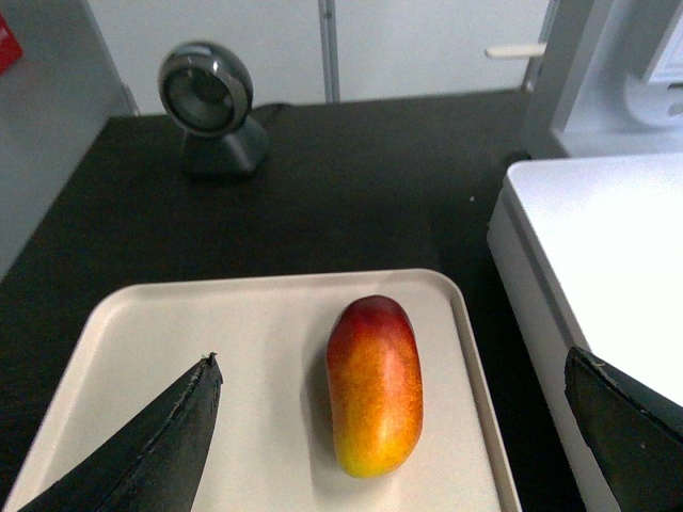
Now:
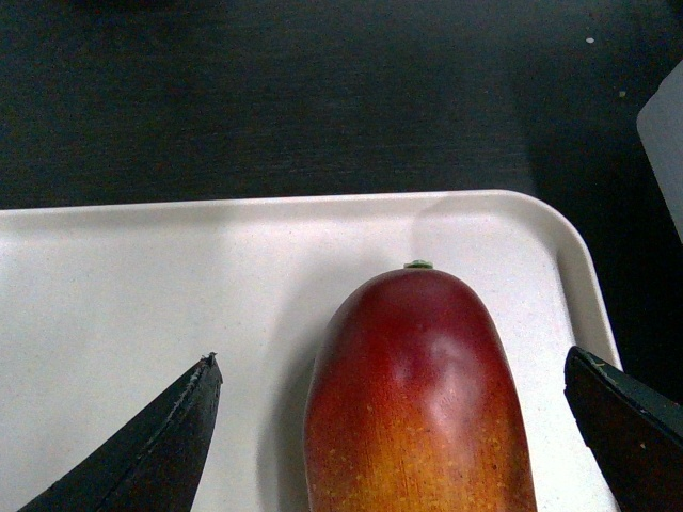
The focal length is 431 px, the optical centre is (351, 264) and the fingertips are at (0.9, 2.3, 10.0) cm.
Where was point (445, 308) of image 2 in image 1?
[387, 308]
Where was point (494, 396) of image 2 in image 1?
[408, 345]
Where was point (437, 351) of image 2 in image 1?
[383, 325]
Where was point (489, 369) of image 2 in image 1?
[406, 334]
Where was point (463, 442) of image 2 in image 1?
[394, 360]
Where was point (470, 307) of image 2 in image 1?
[398, 309]
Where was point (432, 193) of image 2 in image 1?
[385, 271]
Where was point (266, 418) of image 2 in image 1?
[303, 377]
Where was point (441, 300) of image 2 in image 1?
[385, 305]
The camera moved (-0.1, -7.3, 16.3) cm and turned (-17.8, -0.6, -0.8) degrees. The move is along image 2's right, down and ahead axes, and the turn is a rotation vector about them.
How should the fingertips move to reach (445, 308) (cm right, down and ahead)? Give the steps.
Match in image 1: (387, 308)
Lens distortion: small
Without the rotation = (387, 308) rotated by (17.8, 0.6, 0.8) degrees = (393, 173)
Shift in y = 173 - 308 = -135 px
Pixels from centre = 173 - 264 = -91 px
Depth = (focal length × move down - pixels from centre × move ahead) / shift = (431 × (-7.3) - (-91) × 16.3) / (-135) = (-3146.3 - (-1483.3)) / (-135) = -1663 / (-135) = 12.3 cm
Right of the camera = (x - centre x) × depth / focal length = (445 - 351) × 12.3 / 431 = 2.7 cm
Down from the camera = (y - centre y) × depth / focal length = (308 - 264) × 12.3 / 431 = 1.3 cm
Offset = (right, down, depth) - fingertips = (2.7, 1.3, 12.3) - (0.9, 2.3, 10.0) = (1.8, -1.0, 2.3) cm
If I closed now, would that point be between the fingertips? no
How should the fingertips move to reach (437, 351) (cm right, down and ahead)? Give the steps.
Match in image 1: (383, 325)
Lens distortion: small
Without the rotation = (383, 325) rotated by (17.8, 0.6, 0.8) degrees = (388, 190)
Shift in y = 190 - 351 = -161 px
Pixels from centre = 190 - 264 = -74 px
Depth = (focal length × move down - pixels from centre × move ahead) / shift = (431 × (-7.3) - (-74) × 16.3) / (-161) = (-3146.3 - (-1206.2)) / (-161) = -1940.1 / (-161) = 12.1 cm
Right of the camera = (x - centre x) × depth / focal length = (437 - 351) × 12.1 / 431 = 2.4 cm
Down from the camera = (y - centre y) × depth / focal length = (351 - 264) × 12.1 / 431 = 2.4 cm
Offset = (right, down, depth) - fingertips = (2.4, 2.4, 12.1) - (0.9, 2.3, 10.0) = (1.5, 0.1, 2.1) cm
If I closed now, would that point be between the fingertips? no
